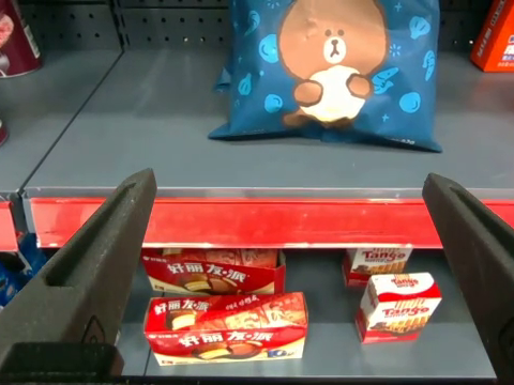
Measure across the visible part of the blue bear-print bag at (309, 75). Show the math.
True size ~ 17.3 cm
Edges: (228, 75), (435, 75)
Size in pixels = 435 - 228 = 207 px
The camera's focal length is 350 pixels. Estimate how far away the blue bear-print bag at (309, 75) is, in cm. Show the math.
Depth = focal length * true size / size in pixels = 350 * 17.3 / 207 = 29.3 cm
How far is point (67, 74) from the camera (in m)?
0.431
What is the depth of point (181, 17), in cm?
47.0
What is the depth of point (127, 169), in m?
0.300
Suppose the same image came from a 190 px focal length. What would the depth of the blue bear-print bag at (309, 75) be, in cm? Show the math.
Depth = focal length * true size / size in pixels = 190 * 17.3 / 207 = 15.9 cm
